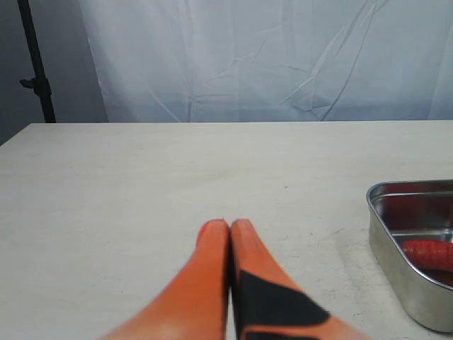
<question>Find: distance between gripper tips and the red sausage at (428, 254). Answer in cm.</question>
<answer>30.8</answer>
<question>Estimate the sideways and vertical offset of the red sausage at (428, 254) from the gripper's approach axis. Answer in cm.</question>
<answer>right 19.8, down 14.2</answer>
